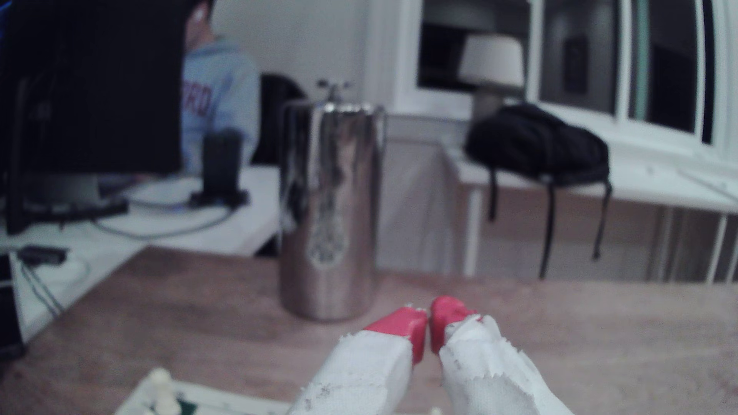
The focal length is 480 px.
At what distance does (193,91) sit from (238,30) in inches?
24.20

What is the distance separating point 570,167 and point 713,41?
1469 millimetres

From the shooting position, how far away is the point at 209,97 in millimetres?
1215

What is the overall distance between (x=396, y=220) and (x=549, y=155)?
0.755 m

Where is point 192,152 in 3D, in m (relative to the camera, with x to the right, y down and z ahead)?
(-0.551, -0.183, 1.230)

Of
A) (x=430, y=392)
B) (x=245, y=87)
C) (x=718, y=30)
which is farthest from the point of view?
(x=718, y=30)

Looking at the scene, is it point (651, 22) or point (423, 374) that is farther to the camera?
point (651, 22)

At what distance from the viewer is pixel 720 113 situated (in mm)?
1708

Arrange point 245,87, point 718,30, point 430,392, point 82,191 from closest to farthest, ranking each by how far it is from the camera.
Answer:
point 430,392 < point 82,191 < point 245,87 < point 718,30

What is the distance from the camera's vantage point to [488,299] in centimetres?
45.8

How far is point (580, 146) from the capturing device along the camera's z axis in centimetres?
119.3

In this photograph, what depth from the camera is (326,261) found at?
420 mm

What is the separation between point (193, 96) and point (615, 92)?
166.2 centimetres

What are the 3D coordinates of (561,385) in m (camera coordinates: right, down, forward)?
(0.135, 0.131, 0.325)

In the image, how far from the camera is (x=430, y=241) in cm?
180.8

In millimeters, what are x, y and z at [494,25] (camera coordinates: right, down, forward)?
(431, -775, 1736)

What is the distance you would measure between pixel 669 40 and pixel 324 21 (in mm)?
1562

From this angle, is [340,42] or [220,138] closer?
[220,138]

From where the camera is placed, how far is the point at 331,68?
1729 mm

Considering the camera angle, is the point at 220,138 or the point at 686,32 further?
the point at 686,32

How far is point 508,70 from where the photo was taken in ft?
5.087

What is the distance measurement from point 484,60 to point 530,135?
47.1cm

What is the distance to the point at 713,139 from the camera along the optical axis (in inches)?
69.78
